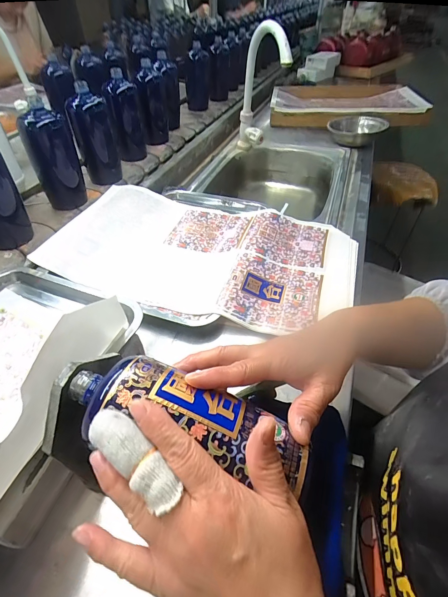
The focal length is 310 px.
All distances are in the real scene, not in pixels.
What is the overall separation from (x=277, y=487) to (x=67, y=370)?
0.183 metres

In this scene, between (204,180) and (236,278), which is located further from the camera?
(204,180)

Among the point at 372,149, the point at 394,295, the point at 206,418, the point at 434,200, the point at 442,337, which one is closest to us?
the point at 206,418

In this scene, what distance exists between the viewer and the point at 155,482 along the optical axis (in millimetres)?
181

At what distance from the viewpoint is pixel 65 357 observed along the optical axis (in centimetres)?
27.8

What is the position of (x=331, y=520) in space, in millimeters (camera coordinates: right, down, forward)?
(92, 190, 266)

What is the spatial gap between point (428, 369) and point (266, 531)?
0.817 feet

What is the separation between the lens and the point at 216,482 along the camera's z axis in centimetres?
18.3

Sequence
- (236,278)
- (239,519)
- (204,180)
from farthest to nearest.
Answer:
(204,180) > (236,278) > (239,519)

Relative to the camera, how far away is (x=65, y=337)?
0.272m

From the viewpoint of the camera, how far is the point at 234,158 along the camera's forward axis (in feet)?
3.086

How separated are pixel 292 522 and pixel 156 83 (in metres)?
1.000

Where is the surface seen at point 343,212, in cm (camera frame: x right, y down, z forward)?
(25.3, -18.2, 65.6)

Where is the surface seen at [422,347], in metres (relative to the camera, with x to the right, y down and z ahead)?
(0.199, 0.049, 0.313)

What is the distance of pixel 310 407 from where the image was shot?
0.793 ft

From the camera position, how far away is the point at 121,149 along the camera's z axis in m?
0.797

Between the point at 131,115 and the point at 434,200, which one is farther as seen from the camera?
the point at 434,200

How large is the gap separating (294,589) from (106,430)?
0.133 metres

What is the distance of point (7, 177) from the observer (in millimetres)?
509

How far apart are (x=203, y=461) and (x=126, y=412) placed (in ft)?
0.208

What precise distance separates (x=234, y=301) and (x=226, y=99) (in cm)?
119.4

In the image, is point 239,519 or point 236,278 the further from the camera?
point 236,278

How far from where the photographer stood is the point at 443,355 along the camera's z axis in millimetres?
312
